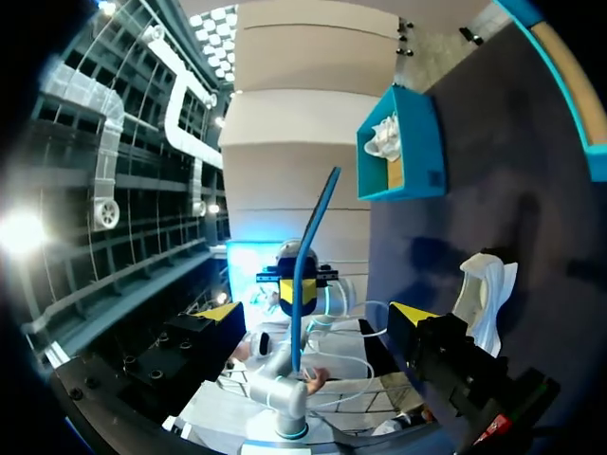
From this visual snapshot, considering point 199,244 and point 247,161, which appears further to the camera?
point 199,244

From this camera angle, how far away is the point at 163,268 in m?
4.550

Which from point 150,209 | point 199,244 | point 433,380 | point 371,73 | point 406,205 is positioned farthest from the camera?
point 199,244

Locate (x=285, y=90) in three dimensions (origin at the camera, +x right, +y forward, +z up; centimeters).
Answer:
(-33.1, 173.1, 153.3)

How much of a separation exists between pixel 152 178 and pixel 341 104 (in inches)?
186.89

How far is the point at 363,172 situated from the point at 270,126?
4.124ft

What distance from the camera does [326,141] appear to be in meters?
1.625

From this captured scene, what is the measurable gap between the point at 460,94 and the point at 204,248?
725.9cm

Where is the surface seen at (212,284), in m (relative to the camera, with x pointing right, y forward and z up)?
(-3.753, 6.371, -1.864)

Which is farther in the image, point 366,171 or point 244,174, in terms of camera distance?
point 244,174

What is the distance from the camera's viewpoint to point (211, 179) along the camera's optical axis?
19.828ft

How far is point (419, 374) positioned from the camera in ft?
0.212

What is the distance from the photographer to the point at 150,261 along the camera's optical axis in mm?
4042

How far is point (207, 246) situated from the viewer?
244.87 inches

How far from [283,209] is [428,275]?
1700mm

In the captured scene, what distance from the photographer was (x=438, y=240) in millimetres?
486

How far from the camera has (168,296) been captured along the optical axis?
4302 millimetres

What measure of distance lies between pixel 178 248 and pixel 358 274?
5521 millimetres

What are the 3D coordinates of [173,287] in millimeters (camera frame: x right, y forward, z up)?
(-4146, 4529, -1571)

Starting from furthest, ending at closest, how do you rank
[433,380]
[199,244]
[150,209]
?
[199,244], [150,209], [433,380]

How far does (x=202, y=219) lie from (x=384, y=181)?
22.541 ft

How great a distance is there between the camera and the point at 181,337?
0.062m

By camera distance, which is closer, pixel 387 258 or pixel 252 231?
pixel 387 258
